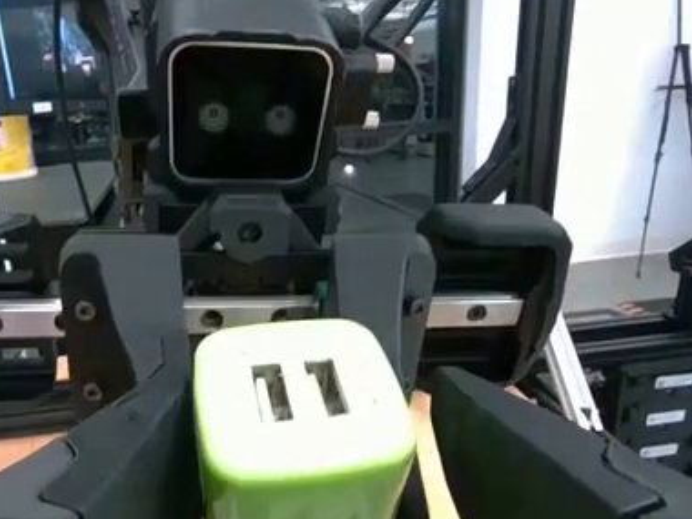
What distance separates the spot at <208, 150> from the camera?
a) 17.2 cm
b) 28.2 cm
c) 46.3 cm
a
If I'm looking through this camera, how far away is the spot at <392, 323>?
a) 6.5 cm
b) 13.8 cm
b
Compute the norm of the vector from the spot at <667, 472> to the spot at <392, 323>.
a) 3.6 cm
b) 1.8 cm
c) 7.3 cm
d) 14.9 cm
c
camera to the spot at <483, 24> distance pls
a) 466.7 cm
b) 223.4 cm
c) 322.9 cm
c
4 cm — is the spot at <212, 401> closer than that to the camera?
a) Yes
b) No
b
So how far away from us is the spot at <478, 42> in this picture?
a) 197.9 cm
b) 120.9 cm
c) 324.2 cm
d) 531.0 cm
c
